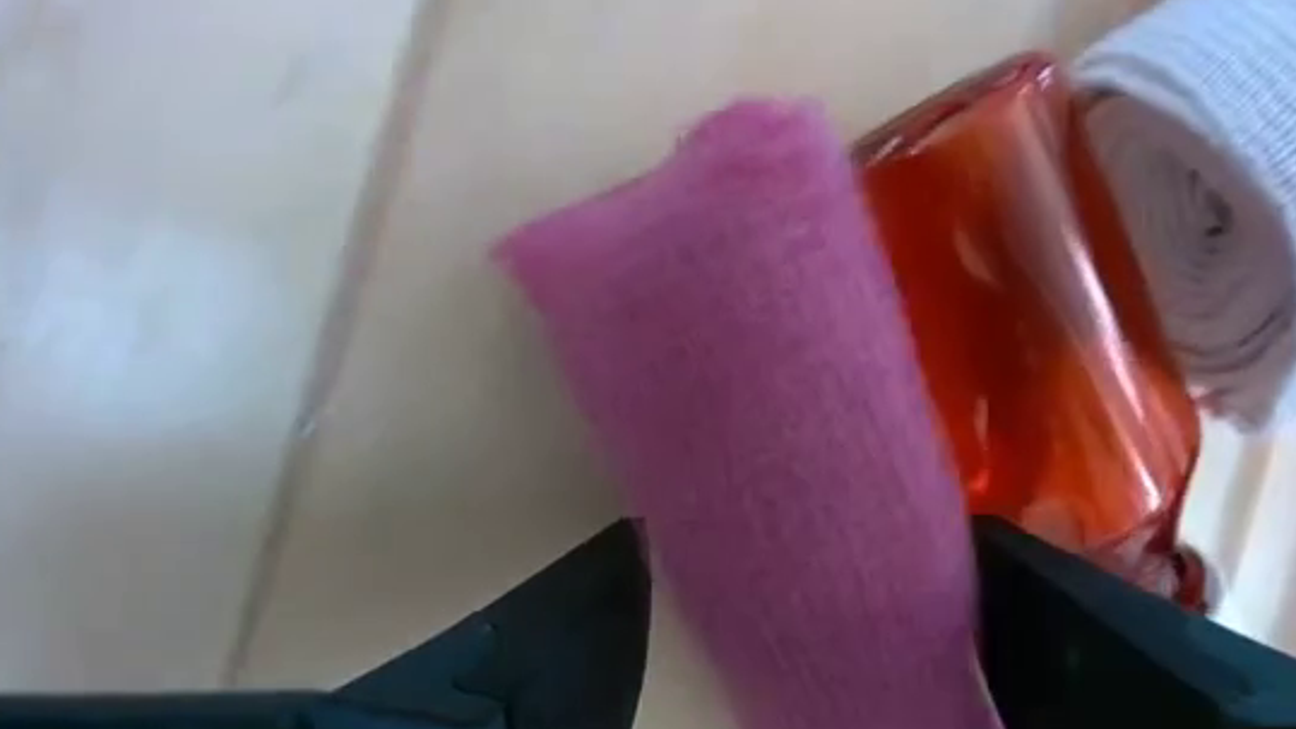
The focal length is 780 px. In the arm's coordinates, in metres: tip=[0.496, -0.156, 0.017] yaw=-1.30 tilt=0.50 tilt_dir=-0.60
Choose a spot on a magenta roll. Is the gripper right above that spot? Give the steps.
Magenta roll: pixel (797, 458)
Where the gripper would land: (815, 553)
Error right in the picture: about -0.013 m
Error up in the picture: about 0.016 m
Picture right, in the arm's axes = (cos(yaw), sin(yaw)) = (cos(-1.30), sin(-1.30)) = (0.267, -0.964)
Picture up, in the arm's axes = (-sin(yaw), cos(yaw)) = (0.964, 0.267)
Move = error right * picture right + error up * picture up = -0.013 * (0.267, -0.964) + 0.016 * (0.964, 0.267) = (0.012, 0.017) m
New position = tip + move = (0.496, -0.156) + (0.012, 0.017) = (0.508, -0.139) m
Length of the move = sqrt(0.012^2 + 0.017^2) = 0.021 m
Lined up (within 0.02 m)? 0.021 >= 0.02, so no
